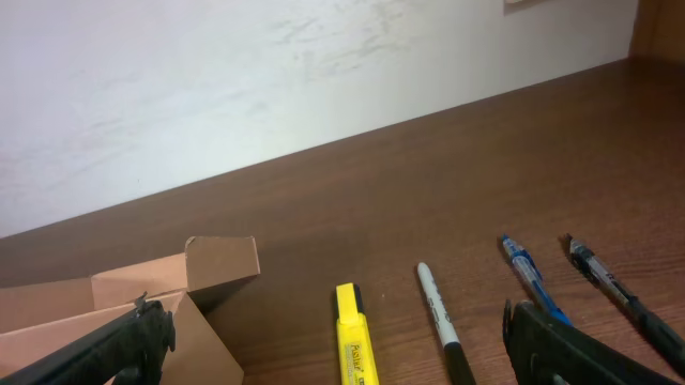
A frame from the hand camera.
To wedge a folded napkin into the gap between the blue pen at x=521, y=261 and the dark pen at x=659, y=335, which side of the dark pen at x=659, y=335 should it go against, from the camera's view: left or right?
left

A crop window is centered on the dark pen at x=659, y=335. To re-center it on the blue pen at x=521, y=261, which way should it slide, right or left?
left

